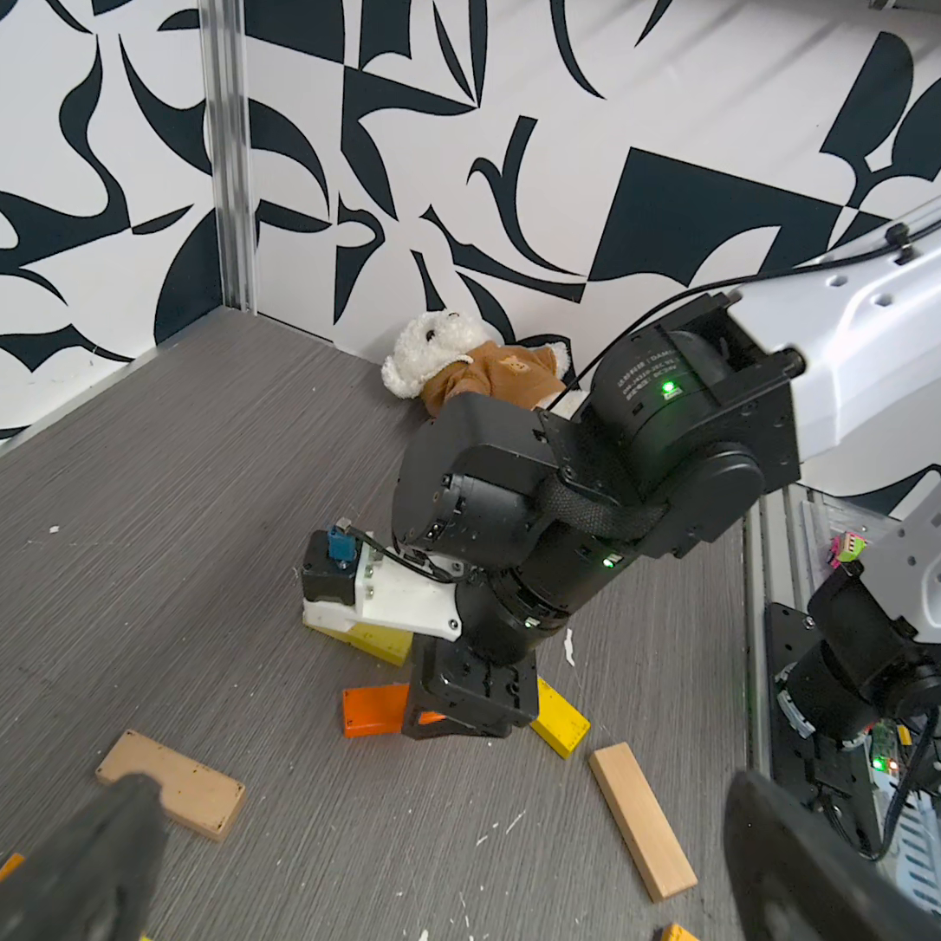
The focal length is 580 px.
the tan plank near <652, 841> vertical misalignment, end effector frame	down 29 centimetres
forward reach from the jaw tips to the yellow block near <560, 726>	25 centimetres
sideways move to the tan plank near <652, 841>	right 15 centimetres
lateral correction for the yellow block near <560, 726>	right
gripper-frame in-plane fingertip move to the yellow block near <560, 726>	right 10 centimetres, down 27 centimetres
